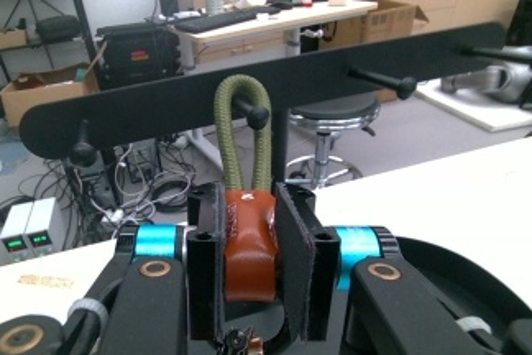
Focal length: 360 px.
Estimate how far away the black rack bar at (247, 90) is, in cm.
18.1
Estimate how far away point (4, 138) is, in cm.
229.2
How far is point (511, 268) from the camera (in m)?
0.297
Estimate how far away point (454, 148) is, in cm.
170.7
